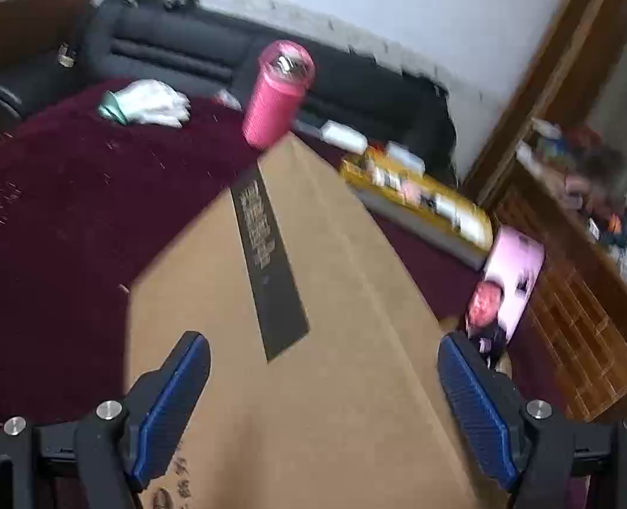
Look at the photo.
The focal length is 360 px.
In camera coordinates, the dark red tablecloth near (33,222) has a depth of 313 millimetres.
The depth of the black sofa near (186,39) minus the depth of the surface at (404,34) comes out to -198 millimetres.
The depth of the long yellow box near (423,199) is 603 millimetres.
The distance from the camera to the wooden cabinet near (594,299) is 822 millimetres.
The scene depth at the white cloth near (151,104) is 566 millimetres.
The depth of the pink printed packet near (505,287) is 351 millimetres.
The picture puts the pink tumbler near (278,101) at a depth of 581 millimetres.
